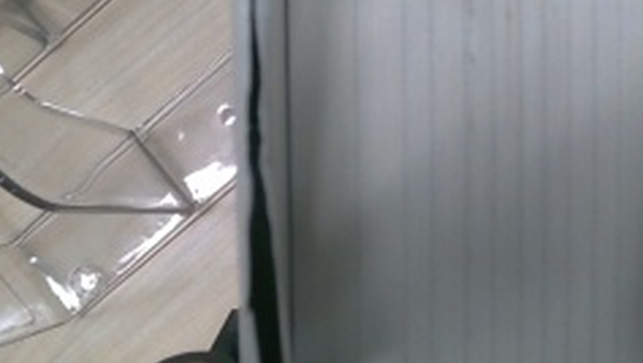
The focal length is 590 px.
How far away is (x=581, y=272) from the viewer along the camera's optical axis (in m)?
0.060

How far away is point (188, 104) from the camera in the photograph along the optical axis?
284 millimetres

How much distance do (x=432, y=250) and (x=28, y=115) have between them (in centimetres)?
27.8

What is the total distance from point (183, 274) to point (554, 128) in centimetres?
24.2

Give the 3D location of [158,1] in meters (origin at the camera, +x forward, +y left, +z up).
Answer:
(0.289, 0.074, 0.082)

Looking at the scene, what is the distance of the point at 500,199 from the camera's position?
0.062 m

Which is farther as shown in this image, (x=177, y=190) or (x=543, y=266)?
(x=177, y=190)

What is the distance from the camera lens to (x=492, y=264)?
62 millimetres

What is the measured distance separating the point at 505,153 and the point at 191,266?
237 mm

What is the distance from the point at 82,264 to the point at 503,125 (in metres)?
0.265

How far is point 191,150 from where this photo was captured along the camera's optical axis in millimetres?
283

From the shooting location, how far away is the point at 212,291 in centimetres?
27.9

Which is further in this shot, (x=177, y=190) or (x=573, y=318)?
(x=177, y=190)

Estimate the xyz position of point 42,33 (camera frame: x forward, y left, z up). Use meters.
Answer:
(0.296, 0.129, 0.068)

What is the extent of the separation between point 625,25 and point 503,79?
0.046 feet

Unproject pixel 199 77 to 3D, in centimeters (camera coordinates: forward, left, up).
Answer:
(28.4, 5.5, 4.8)

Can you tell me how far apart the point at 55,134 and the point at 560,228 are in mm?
277

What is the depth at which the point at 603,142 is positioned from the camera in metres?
0.060

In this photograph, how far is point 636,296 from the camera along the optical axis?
0.059 m

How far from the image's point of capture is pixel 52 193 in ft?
0.954

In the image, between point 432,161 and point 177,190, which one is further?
point 177,190
